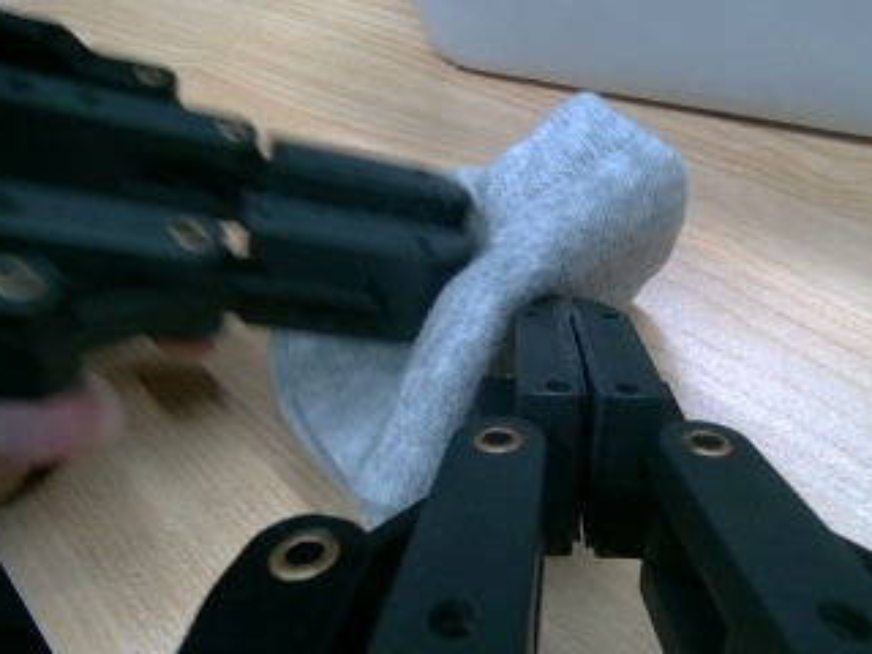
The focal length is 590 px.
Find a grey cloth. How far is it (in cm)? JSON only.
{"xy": [579, 197], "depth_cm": 8.9}
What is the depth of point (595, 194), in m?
0.089
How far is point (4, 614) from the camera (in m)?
0.133
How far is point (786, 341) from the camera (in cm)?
12.8
